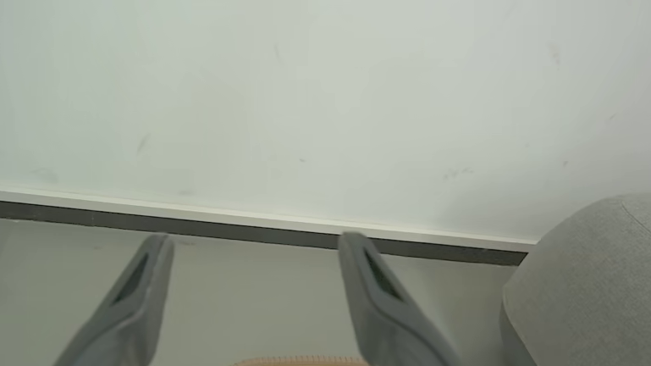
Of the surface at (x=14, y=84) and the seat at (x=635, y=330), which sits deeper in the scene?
The surface at (x=14, y=84).
